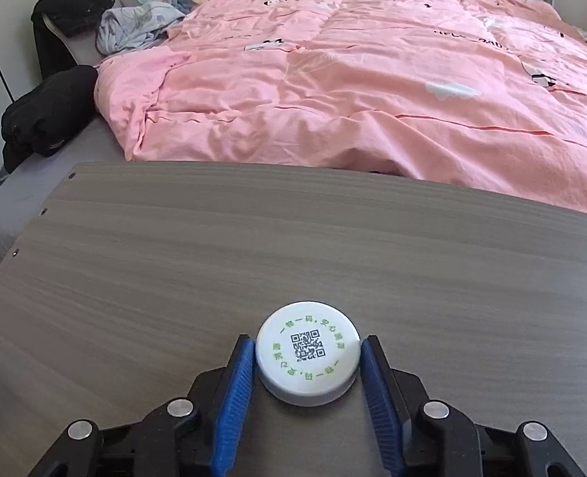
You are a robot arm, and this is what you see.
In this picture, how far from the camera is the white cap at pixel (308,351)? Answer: approximately 11.5 cm
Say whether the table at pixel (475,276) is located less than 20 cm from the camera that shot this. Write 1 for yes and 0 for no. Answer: 1
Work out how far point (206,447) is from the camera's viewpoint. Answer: approximately 6.4 cm
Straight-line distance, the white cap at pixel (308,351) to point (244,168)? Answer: approximately 13.5 cm
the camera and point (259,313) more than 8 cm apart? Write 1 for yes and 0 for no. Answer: 1
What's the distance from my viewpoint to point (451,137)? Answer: approximately 35.8 cm
